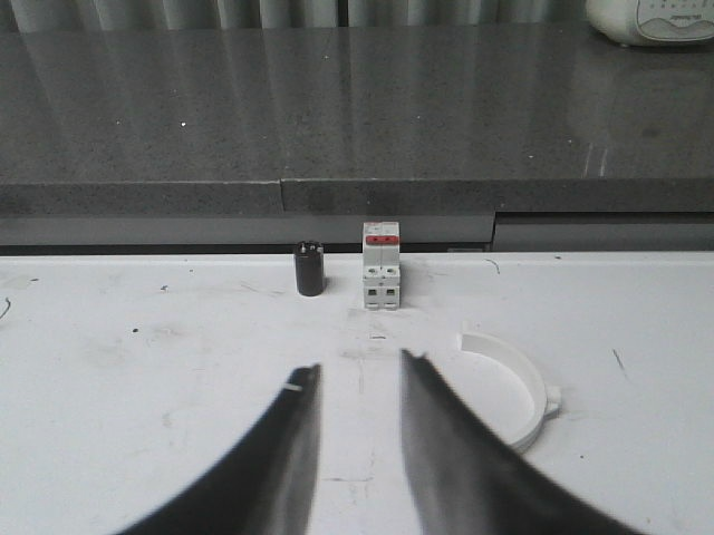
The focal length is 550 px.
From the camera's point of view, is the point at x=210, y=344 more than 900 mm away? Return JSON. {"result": false}
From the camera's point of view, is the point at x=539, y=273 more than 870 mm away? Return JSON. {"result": false}
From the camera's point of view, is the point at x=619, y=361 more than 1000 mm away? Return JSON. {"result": false}
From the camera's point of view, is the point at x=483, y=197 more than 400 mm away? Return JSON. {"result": true}
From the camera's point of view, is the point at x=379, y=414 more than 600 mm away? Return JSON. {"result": false}
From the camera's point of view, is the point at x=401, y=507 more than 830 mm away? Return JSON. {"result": false}
